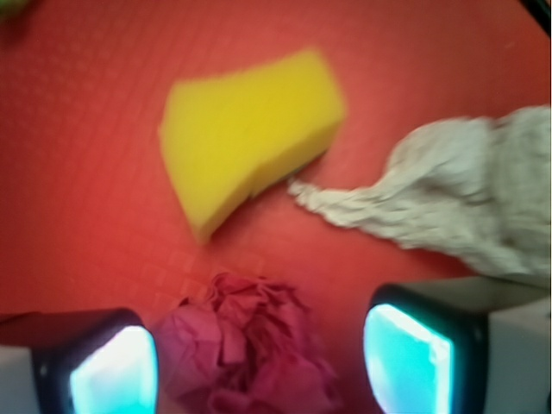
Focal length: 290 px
### Plotting raw top-origin pixel (x, y) centers on a standard y-up chart, which point sits nearer the chart's top, the white paper wad or the yellow sponge? Answer in JSON.
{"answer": "the white paper wad"}

### If the image were flipped top-to-bottom, would the white paper wad lie to the right or left of the yellow sponge? Answer in JSON.
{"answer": "right"}

### Pulling the white paper wad to centre it in the picture: is the leading edge its right or left side? Answer in JSON.
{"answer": "left"}

### To crop the white paper wad out of the photo while keeping the yellow sponge, which edge should you trim from: bottom or top? Answer in JSON.
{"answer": "bottom"}

